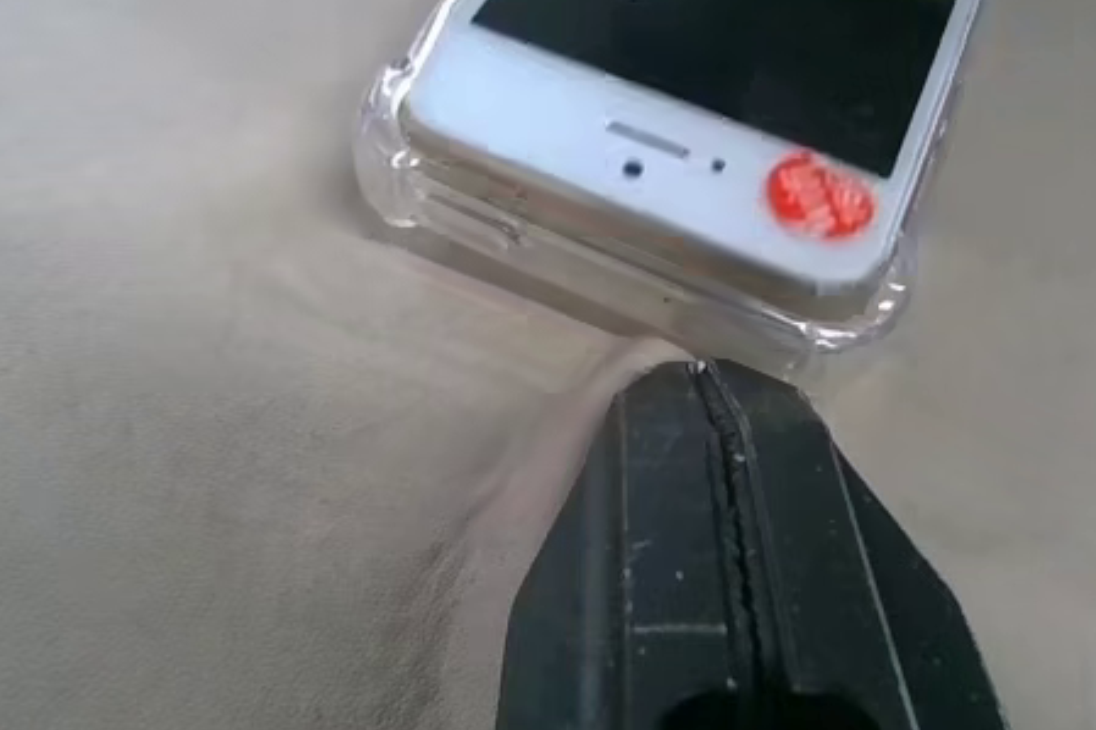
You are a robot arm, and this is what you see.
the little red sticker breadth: 1.2 centimeters
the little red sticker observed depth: 10.5 centimeters
